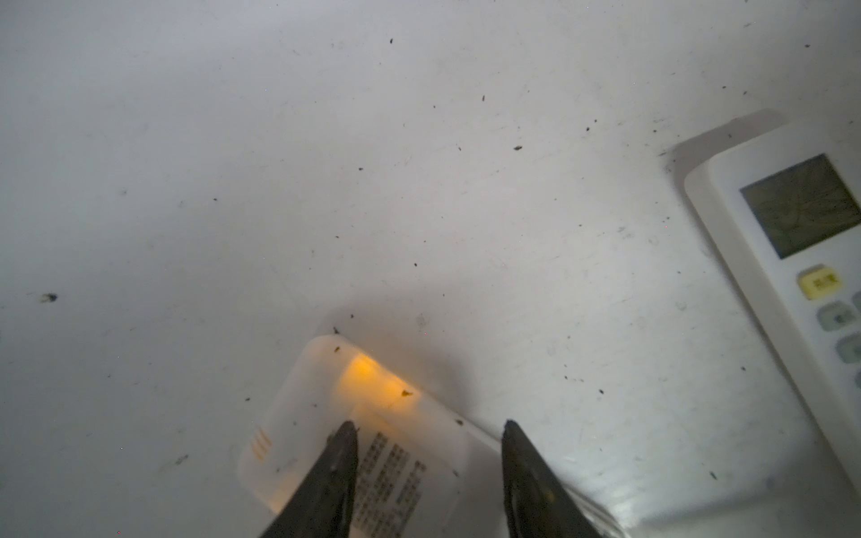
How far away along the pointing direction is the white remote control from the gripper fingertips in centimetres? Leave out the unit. 5
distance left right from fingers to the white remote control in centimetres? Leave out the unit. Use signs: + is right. 13
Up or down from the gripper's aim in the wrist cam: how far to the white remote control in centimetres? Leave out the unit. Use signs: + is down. -6
